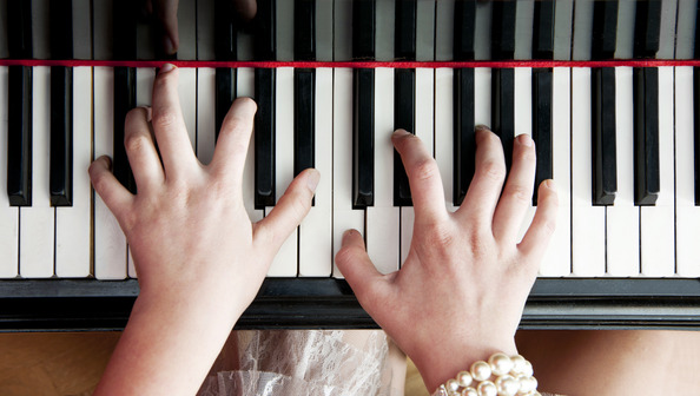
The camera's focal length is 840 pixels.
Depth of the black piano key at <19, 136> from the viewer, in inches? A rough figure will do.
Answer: Around 22 in.
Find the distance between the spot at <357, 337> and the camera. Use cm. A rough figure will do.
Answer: Somewhere near 72 cm.
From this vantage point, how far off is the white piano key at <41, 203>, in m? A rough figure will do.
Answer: The depth is 0.58 m.
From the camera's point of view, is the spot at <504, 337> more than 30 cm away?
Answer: Yes
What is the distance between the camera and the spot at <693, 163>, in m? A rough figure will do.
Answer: Roughly 0.59 m from the viewpoint.
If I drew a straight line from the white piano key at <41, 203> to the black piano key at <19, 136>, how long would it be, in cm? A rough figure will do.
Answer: Estimated: 5 cm.
